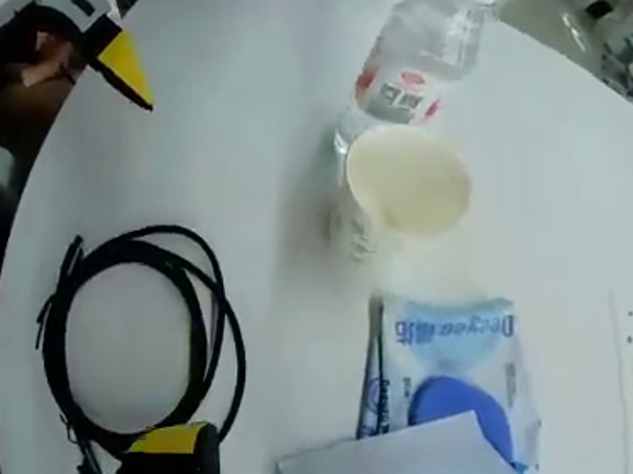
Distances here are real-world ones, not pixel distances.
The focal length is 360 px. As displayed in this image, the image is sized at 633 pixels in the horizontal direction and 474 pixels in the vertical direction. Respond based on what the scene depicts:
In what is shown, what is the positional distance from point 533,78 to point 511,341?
390 millimetres

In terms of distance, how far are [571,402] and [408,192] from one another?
239 mm

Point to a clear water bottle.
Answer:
[415, 53]

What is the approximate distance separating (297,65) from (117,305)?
0.24m

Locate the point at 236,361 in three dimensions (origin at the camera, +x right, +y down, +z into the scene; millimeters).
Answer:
(-52, 72, 205)

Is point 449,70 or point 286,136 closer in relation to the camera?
point 449,70

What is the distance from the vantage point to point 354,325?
22.8cm

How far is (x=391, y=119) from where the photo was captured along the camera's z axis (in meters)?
0.21

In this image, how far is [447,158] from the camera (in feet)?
0.63

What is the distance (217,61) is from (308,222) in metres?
0.18

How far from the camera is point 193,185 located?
24.4 cm

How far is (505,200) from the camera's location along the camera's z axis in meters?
0.30

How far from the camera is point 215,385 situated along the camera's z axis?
7.77 inches

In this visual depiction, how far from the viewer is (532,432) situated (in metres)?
0.20

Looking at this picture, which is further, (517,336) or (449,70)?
(517,336)

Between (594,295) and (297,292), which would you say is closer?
(297,292)

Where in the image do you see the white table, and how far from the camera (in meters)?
(187, 112), 0.266 meters

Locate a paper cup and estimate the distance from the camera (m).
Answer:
(403, 183), 0.201 m

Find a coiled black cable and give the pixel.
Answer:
(200, 349)

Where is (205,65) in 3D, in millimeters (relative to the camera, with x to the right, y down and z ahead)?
(-109, -151, 288)

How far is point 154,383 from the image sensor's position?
0.19 meters
